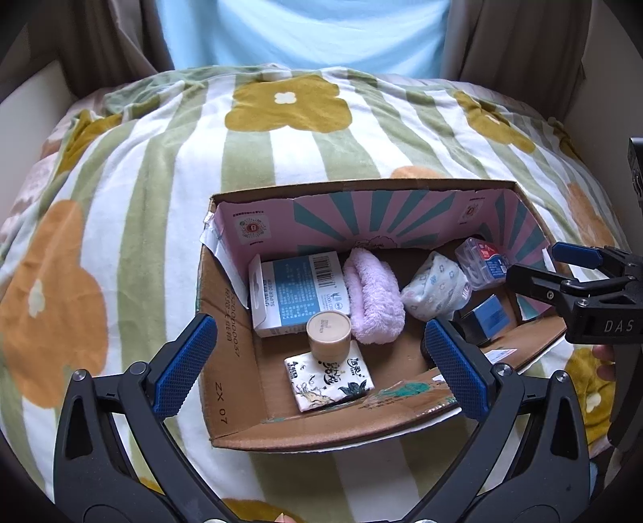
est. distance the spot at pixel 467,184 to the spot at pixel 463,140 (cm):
34.3
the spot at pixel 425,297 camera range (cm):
20.0
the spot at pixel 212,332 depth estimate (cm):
10.3
